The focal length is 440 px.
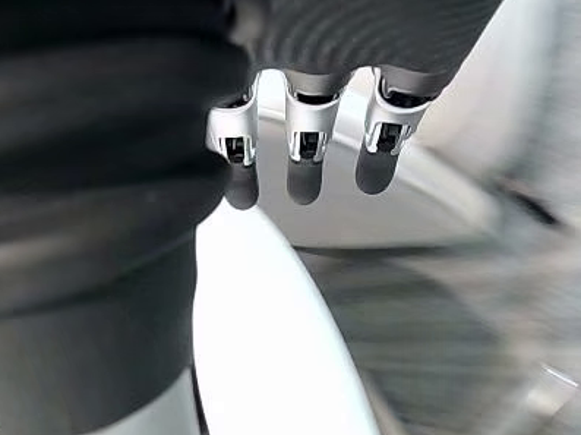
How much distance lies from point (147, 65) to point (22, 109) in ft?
0.05

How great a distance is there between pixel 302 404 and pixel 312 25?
0.362ft

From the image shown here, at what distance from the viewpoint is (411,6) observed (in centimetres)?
7.2

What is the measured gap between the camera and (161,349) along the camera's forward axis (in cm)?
6.6

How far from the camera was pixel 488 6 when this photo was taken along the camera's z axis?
7.6 centimetres

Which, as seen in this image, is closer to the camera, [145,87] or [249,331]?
[145,87]

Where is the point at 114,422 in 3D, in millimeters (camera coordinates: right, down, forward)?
(-26, 30, 63)

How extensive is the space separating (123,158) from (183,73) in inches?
0.51

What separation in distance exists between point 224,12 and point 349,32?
27 mm

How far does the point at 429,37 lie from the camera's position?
0.08m

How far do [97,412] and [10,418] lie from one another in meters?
0.01

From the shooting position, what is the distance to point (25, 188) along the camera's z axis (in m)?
0.05

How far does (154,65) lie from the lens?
51 millimetres

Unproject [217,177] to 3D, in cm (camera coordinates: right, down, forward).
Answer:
(-1.1, -0.6, 6.4)

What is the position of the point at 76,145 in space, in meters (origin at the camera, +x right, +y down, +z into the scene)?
(-0.025, -0.008, 0.051)

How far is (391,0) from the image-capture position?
0.07m

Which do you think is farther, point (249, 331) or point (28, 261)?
point (249, 331)

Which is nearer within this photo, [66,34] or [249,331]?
[66,34]

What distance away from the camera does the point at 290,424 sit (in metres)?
0.14

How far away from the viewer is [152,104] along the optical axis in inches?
2.12

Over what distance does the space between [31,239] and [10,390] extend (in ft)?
0.07
